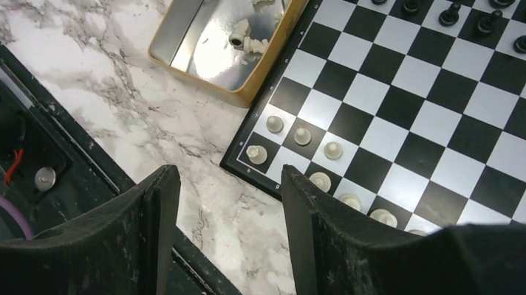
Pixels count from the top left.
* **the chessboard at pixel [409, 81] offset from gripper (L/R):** 0.158 metres right
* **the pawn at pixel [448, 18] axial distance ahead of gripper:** 0.176 metres
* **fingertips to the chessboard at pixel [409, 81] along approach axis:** 0.137 metres
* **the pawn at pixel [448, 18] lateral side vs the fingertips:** right
